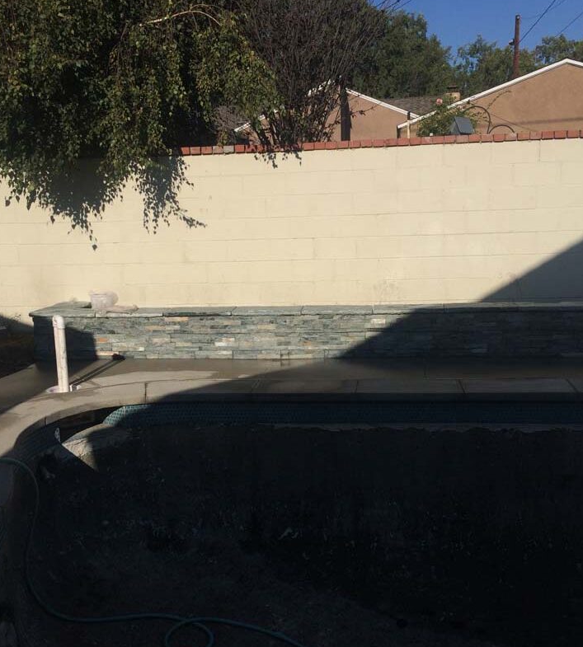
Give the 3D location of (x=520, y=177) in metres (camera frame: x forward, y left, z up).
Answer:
(8.50, -2.80, 1.78)

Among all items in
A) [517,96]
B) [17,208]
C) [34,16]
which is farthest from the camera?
[517,96]

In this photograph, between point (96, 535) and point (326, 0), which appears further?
point (326, 0)

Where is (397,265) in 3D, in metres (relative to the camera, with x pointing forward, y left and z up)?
(8.93, -1.36, 0.74)

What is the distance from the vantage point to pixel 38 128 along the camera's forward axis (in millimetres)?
8344

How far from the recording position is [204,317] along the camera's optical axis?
8571mm

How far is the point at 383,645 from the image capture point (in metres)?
5.24

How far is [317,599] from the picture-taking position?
5.74 meters

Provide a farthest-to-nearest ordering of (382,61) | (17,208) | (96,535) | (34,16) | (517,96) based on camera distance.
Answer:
1. (382,61)
2. (517,96)
3. (17,208)
4. (34,16)
5. (96,535)

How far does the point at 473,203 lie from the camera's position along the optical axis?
8.64 meters

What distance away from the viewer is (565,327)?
316 inches

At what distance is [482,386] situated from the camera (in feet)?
22.2

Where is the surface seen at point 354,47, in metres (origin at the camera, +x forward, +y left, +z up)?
(10.88, -0.99, 4.30)

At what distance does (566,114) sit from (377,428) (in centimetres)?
1749

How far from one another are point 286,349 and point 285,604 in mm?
3509

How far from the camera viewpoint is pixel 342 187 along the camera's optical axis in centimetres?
885

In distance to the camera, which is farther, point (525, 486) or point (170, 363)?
point (170, 363)

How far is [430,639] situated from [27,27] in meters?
7.31

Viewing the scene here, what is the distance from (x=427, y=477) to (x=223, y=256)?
4.19 meters

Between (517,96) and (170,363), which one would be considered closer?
(170,363)

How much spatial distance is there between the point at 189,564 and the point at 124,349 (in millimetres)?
3491

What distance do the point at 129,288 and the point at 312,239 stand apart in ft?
8.32

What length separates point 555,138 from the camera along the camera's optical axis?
839 cm
